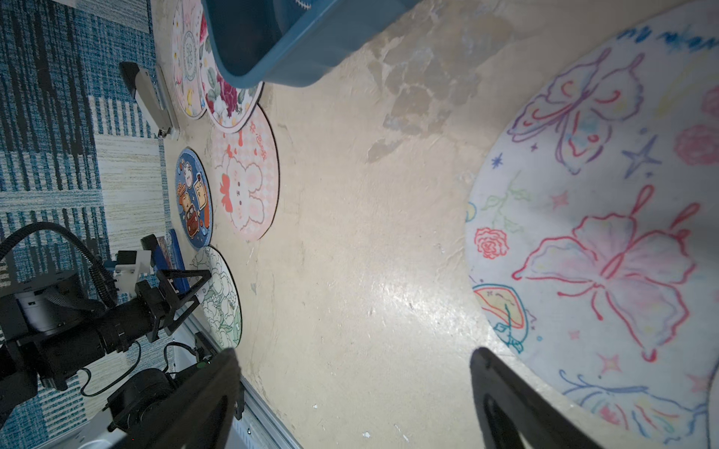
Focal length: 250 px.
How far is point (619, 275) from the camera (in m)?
0.125
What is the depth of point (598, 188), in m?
0.126
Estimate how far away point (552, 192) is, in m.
0.138
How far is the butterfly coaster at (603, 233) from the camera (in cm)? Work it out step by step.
Real size ≈ 17.7 cm
Opposite edges: (592, 52), (592, 412)
Size in the image = 412 - 52 = 360 px
Distance from the camera = focal length × real size / size in the image = 250 × 17.7 / 360 = 12.3 cm
